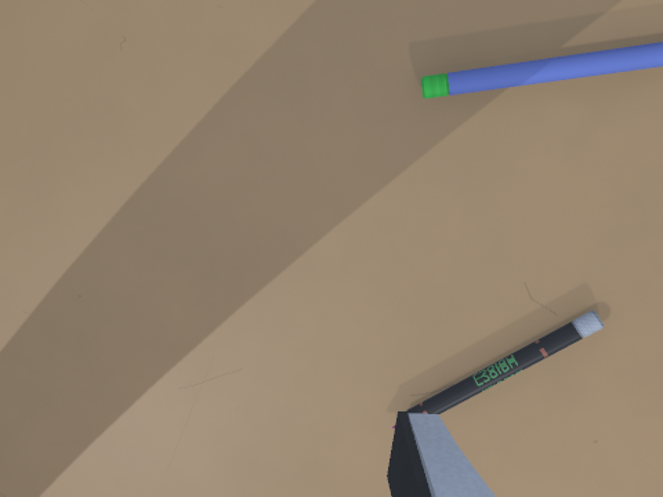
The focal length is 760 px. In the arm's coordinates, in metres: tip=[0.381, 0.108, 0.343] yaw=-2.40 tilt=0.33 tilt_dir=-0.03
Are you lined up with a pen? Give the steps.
Pen: at (553, 69)
Spot straight below the gripper: (333, 195)
Offset right in the image ≈ 0.090 m
Offset up in the image ≈ 0.063 m
Image right, in the arm's axes = (cos(yaw), sin(yaw)) = (cos(-2.40), sin(-2.40)) = (-0.737, -0.675)
Image up, in the arm's axes = (-sin(yaw), cos(yaw)) = (0.675, -0.737)
Move = offset right · image right + offset up · image up = 0.090 · (-0.737, -0.675) + 0.063 · (0.675, -0.737) = (-0.024, -0.107) m
New position = tip + move = (0.381, 0.108) + (-0.024, -0.107) = (0.357, 0.001) m
Length of the move = √((-0.024)² + (-0.107)²) = 0.110 m
Lined up (within 0.02 m)? 0.110 ≥ 0.02, so no
